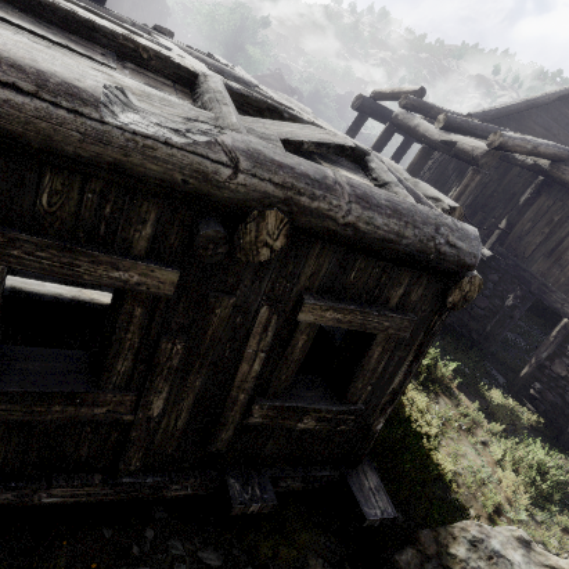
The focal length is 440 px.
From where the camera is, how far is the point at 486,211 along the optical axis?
13.2 meters

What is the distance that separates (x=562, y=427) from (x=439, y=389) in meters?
3.11

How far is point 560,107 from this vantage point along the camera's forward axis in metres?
16.6

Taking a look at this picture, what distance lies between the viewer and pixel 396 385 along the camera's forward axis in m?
4.74

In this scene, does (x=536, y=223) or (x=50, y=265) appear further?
(x=536, y=223)

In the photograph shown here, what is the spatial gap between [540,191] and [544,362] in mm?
4547

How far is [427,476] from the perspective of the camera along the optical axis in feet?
20.9

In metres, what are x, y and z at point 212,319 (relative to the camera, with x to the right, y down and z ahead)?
(-0.56, 0.27, 3.43)

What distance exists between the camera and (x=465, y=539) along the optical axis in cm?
440

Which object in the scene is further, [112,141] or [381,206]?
[381,206]

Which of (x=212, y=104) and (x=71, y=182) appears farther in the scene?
(x=212, y=104)

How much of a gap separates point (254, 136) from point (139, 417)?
2609mm

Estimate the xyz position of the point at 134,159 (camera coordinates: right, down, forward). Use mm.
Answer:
(-862, -709, 2619)

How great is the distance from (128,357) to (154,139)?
5.21 ft

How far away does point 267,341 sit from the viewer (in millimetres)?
3748

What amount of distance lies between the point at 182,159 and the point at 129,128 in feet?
1.07

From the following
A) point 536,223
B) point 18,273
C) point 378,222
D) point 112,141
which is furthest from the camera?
point 536,223

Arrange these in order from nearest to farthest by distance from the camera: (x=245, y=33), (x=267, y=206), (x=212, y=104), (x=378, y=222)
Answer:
(x=267, y=206) < (x=378, y=222) < (x=212, y=104) < (x=245, y=33)

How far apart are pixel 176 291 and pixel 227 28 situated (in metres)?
62.3

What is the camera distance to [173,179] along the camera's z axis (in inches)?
109

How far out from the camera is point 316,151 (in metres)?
4.82

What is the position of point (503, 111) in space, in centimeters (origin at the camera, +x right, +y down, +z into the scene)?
(750, -589, 1566)

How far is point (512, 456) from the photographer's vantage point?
8153mm
